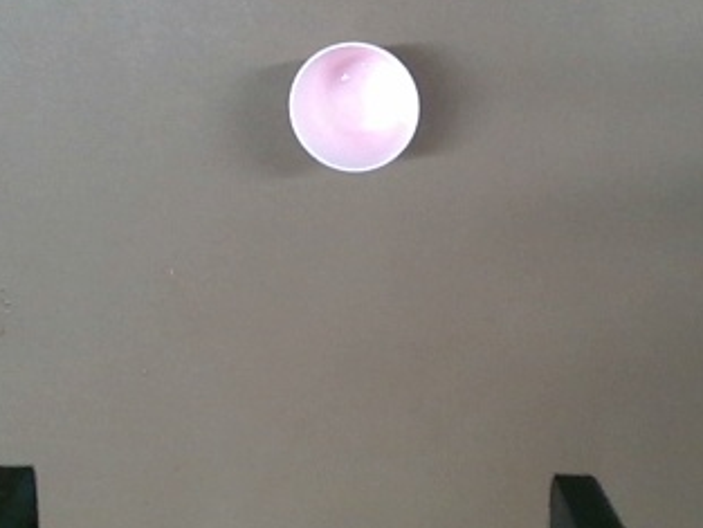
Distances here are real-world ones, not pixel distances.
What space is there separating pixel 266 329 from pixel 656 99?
0.320 m

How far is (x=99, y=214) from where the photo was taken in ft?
2.052

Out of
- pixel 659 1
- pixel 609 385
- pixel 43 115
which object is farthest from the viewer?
pixel 609 385

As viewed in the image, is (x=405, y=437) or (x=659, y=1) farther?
(x=405, y=437)

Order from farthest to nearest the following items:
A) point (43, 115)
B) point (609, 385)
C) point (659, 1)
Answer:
point (609, 385) > point (43, 115) > point (659, 1)

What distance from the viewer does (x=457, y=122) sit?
59.7cm

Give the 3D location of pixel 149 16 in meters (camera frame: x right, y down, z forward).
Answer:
(-0.138, -0.169, 0.582)

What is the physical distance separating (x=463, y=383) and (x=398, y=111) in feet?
0.706

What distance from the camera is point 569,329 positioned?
25.14 inches

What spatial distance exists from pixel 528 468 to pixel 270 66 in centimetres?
35.6

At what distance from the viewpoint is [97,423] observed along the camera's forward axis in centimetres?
67.6

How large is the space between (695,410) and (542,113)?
252 mm

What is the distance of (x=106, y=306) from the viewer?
25.46 inches

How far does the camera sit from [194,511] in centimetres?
69.5

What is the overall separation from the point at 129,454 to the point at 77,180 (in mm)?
217

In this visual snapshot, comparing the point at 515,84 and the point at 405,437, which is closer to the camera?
the point at 515,84

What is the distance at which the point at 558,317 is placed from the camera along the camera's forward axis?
637 mm

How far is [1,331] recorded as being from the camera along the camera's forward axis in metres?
0.655

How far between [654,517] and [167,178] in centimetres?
44.8

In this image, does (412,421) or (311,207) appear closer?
(311,207)

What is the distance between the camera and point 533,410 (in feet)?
2.161

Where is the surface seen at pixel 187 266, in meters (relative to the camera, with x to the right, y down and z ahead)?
(-0.119, 0.001, 0.635)

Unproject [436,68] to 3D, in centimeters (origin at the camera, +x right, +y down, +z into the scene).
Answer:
(5.8, -13.4, 58.6)
